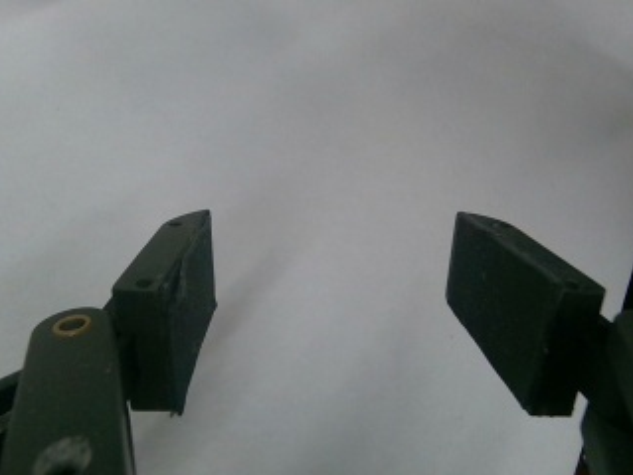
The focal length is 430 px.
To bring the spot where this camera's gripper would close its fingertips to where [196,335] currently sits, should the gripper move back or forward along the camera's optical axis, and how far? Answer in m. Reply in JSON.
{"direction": "back", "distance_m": 0.026}

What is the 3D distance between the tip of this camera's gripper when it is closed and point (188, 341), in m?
0.045

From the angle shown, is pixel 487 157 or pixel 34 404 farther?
pixel 487 157

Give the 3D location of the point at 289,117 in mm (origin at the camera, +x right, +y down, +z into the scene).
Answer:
(-12, -52, 186)

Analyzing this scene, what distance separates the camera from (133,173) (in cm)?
15.2

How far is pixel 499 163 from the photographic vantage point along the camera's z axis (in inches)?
8.78

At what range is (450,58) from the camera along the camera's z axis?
24.1 centimetres

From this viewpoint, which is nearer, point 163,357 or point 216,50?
point 163,357

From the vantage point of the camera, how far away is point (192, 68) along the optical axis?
0.584ft

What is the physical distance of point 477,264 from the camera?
0.316 ft

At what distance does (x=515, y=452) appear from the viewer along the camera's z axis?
166 millimetres

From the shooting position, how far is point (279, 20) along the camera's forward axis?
20.6 cm

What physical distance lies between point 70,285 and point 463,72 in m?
0.220

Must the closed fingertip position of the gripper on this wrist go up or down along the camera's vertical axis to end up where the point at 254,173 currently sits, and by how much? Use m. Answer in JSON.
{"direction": "up", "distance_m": 0.028}

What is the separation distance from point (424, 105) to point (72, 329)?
196 millimetres

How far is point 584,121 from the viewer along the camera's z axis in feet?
0.862

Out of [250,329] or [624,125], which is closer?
[250,329]

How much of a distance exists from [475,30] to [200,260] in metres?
0.242

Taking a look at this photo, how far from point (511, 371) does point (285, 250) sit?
9.5 cm

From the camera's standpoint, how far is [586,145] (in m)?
0.255

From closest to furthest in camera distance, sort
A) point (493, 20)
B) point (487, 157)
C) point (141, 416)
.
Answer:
point (141, 416), point (487, 157), point (493, 20)

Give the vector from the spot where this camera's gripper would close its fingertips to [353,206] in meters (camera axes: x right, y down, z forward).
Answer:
(0.012, -0.015, 0.069)

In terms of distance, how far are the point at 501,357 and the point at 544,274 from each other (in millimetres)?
21

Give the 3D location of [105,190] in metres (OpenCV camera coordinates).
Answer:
(-0.074, -0.016, 0.146)

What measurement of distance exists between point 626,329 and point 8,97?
0.610 ft

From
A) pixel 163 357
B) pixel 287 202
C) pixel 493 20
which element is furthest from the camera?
pixel 493 20

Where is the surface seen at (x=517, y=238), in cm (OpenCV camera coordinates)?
(4.1, 0.0, 9.0)
